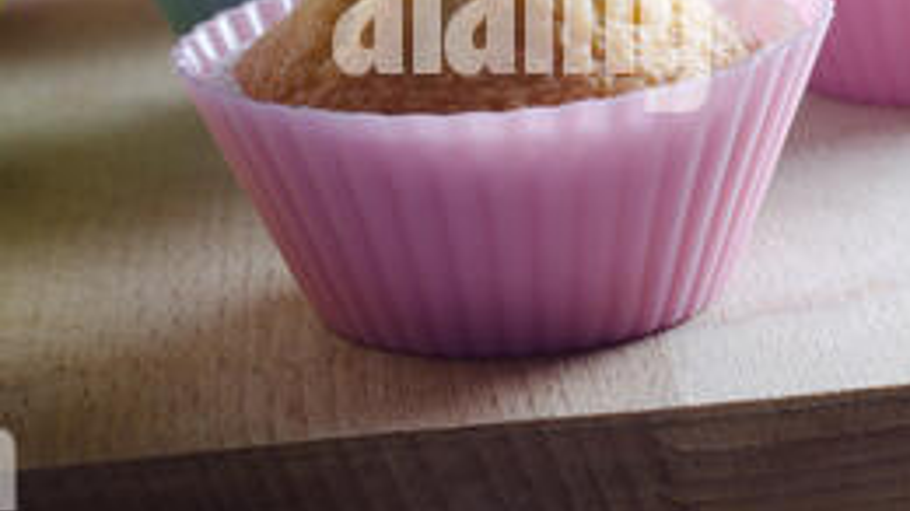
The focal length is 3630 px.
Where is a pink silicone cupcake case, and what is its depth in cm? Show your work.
Location: (519, 190)
Endpoints: (267, 218), (771, 162)
Size in pixels = sqrt((771 - 267)^2 + (218 - 162)^2) = 507 px
Physical size ≈ 5.5 cm
Distance = focal length * physical size / size in pixels = 3630 * 5.5 / 507 = 39.4 cm
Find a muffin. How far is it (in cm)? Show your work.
Location: (488, 15)
Endpoints: (239, 61), (729, 19)
Size in pixels = sqrt((729 - 239)^2 + (61 - 19)^2) = 492 px
Physical size ≈ 5.4 cm
Distance = focal length * physical size / size in pixels = 3630 * 5.4 / 492 = 39.8 cm
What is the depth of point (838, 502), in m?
0.382
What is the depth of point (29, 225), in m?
0.440
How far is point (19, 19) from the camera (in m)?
0.526
